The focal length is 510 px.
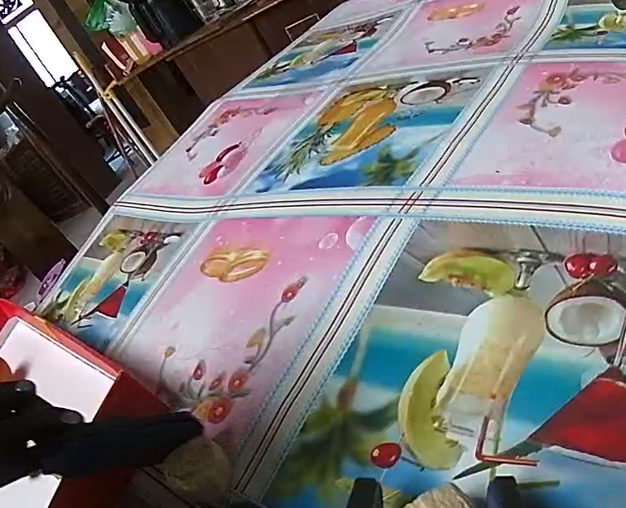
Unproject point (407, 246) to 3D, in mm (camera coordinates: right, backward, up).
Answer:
(37, -200, 3)

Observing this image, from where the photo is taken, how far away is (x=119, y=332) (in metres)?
0.285

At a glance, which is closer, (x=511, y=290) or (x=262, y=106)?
(x=511, y=290)

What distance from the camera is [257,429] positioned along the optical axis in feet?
0.568

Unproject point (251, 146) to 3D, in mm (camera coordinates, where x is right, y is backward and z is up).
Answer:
(-48, -377, 82)

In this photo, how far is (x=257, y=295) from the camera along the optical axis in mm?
231

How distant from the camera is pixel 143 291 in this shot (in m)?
0.303

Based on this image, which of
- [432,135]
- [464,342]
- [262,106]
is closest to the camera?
[464,342]

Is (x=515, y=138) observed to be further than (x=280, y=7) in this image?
No

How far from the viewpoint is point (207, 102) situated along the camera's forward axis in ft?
5.736

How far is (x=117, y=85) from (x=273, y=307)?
2.071m

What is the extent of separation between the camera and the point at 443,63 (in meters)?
0.331

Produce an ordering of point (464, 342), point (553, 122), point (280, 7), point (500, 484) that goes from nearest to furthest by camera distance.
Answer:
point (500, 484), point (464, 342), point (553, 122), point (280, 7)

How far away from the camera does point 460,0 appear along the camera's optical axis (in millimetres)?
407

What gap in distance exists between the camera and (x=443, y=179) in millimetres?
223

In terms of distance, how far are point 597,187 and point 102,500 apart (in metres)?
0.228

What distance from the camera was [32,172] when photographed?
3593mm

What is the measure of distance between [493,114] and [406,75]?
110 millimetres

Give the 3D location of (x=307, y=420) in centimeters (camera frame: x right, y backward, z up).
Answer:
(-0.3, -16.4, -5.5)

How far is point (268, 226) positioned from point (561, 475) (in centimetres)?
19.7

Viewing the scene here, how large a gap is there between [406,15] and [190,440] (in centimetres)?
42.0

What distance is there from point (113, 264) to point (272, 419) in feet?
0.743

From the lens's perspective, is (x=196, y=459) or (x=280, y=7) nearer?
(x=196, y=459)
